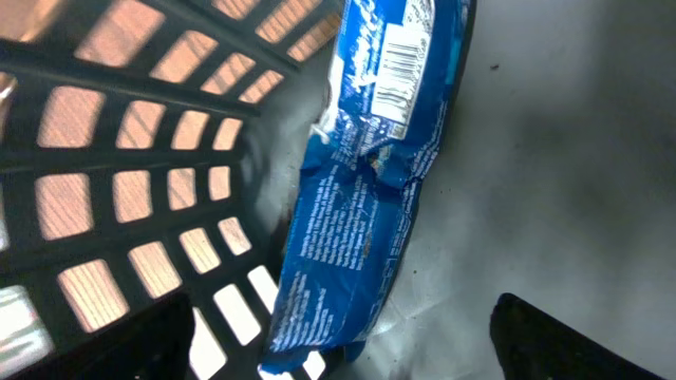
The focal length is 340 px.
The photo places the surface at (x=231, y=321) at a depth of 145 millimetres.
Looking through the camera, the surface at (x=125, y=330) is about 71 millimetres away.
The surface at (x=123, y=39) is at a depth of 96 millimetres.
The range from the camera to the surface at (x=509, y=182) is 152 millimetres.
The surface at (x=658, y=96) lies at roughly 132 millimetres from the camera.
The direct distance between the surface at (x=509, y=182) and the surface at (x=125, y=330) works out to 149 millimetres.
